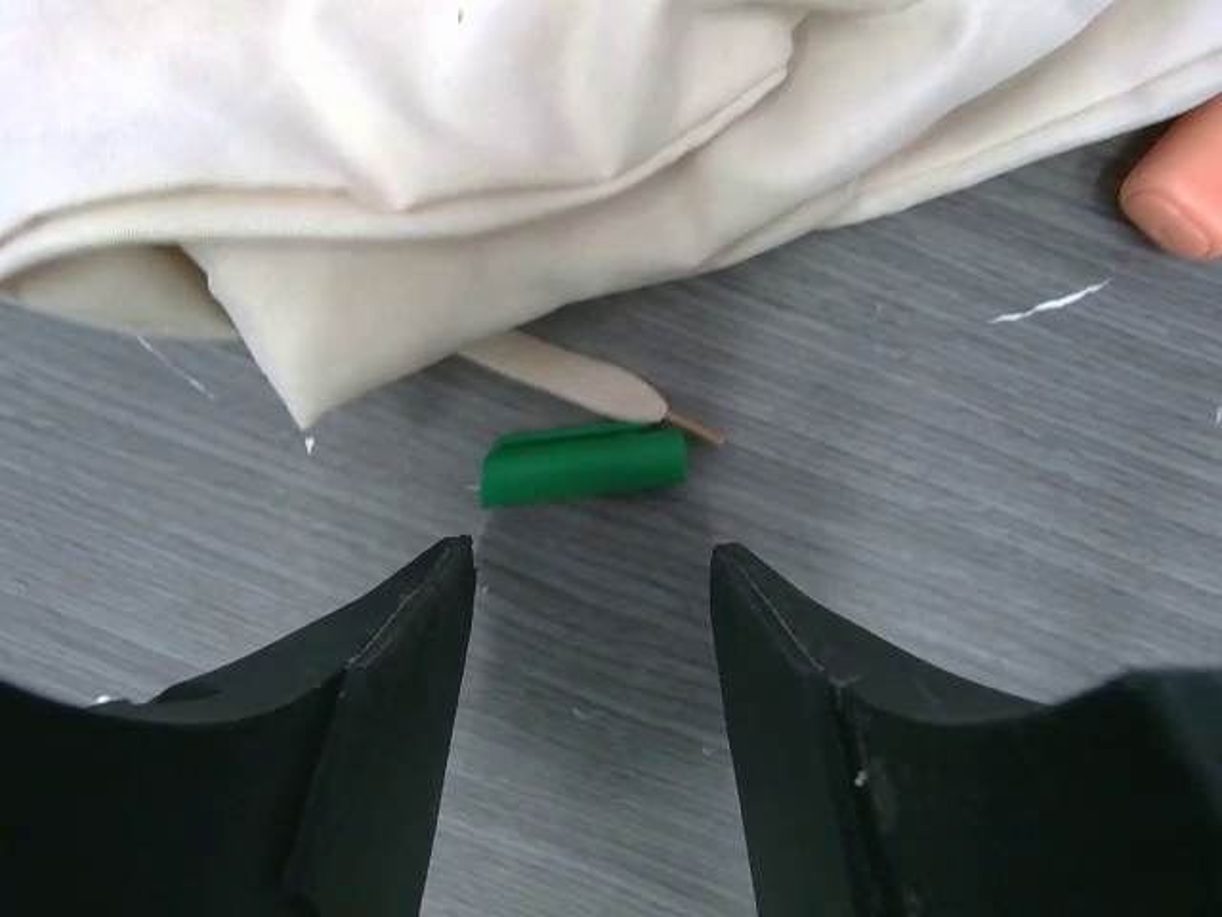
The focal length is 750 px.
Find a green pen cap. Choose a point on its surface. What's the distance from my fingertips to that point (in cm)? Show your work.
Where the fingertips would meet: pixel (589, 557), depth ≈ 14.9 cm
Green pen cap: pixel (548, 467), depth ≈ 14.9 cm
Ahead = object depth - fingertip depth = 14.9 - 14.9 = 0.0 cm
Right of the fingertips ≈ -0.8 cm
Down from the fingertips ≈ -1.8 cm
Distance = √(ahead² + right² + down²) = √(0.0² + (-0.8)² + (-1.8)²) = 2.0 cm
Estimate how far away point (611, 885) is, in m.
0.160
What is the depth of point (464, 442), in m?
0.160
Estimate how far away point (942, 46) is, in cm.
11.7
